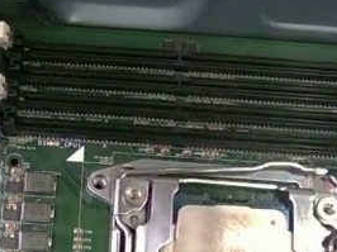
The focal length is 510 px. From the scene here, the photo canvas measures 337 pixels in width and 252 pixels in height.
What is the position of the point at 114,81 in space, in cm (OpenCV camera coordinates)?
(-2.0, -1.6, 19.1)

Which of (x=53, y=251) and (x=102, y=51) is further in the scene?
(x=102, y=51)

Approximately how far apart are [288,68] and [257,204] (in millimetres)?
55

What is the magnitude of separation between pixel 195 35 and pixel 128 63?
0.031 meters

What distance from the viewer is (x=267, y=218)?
0.181 meters

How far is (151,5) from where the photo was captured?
0.198 metres

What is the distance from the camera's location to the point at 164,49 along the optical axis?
200 millimetres

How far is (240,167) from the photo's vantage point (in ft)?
0.626

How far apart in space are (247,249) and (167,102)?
6.1cm

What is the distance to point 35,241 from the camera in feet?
0.543

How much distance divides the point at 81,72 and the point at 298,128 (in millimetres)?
84

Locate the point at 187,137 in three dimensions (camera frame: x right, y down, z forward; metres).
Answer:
(0.006, 0.004, 0.191)

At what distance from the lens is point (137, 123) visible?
19.1cm

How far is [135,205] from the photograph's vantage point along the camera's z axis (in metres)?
0.176

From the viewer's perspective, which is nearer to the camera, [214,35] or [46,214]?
[46,214]

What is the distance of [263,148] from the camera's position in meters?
0.195
